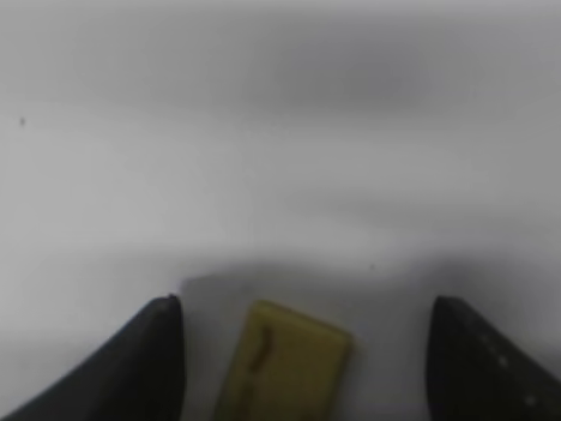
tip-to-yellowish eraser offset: Left 5 millimetres, down 11 millimetres, back 7 millimetres.
